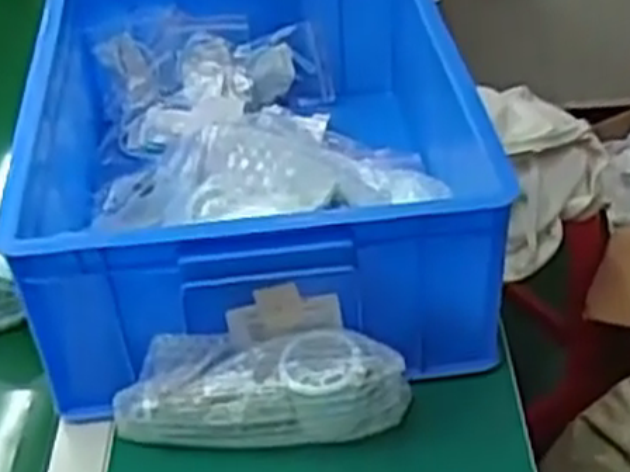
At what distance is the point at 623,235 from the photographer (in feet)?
4.614

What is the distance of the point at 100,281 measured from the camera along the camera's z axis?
692 mm

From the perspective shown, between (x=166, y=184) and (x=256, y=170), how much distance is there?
0.122m

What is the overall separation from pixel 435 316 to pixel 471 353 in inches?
1.89

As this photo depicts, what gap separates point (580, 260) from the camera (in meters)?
1.335

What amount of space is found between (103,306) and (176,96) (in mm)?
404

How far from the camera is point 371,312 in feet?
2.409

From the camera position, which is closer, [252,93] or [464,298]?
[464,298]

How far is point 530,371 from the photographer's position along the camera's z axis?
174.0 centimetres

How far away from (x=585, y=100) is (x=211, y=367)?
5.312 feet

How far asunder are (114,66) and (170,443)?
1.493 ft

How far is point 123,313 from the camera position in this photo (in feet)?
2.341

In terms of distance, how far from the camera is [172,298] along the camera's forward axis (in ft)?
2.308

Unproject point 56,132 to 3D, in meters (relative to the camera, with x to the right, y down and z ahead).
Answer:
(-0.245, -0.097, 1.012)

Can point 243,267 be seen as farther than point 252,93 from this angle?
No

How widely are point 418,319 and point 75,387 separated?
25.0 centimetres

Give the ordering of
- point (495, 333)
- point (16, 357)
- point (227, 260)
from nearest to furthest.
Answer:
1. point (227, 260)
2. point (495, 333)
3. point (16, 357)

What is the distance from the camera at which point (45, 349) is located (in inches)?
28.73

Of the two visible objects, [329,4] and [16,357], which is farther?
[329,4]

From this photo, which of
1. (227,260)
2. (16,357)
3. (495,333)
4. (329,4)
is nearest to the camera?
(227,260)

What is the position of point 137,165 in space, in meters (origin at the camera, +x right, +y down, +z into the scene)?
(-0.166, -0.066, 0.989)

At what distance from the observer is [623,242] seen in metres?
1.398

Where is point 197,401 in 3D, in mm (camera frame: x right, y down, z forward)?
(-81, 114, 712)
